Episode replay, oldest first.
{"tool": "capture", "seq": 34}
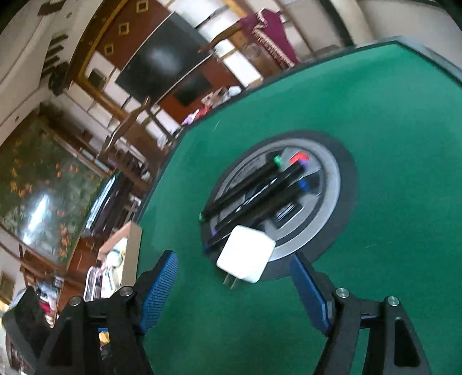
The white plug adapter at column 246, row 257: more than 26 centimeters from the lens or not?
No

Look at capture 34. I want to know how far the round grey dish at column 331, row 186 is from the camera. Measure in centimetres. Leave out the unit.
18

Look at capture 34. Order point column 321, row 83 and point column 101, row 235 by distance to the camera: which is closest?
point column 321, row 83

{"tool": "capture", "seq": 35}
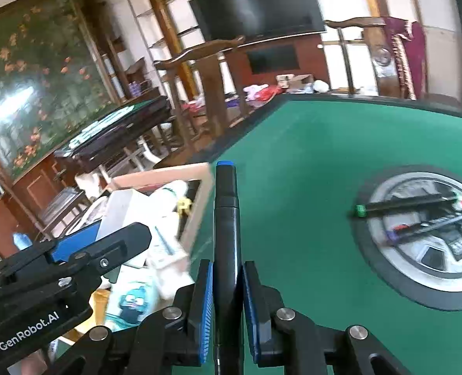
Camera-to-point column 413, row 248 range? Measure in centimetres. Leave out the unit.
19

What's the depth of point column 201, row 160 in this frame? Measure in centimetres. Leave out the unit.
49

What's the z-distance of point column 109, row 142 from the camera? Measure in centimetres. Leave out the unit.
145

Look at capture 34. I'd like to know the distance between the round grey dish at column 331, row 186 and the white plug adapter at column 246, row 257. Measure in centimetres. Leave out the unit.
11

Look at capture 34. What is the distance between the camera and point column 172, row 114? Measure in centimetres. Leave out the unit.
244

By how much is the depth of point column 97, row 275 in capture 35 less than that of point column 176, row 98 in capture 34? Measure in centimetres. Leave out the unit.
213

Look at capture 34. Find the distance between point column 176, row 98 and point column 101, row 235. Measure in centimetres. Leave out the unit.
186

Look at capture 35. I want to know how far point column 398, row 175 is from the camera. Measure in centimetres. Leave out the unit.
28

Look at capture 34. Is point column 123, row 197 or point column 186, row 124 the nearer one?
point column 123, row 197

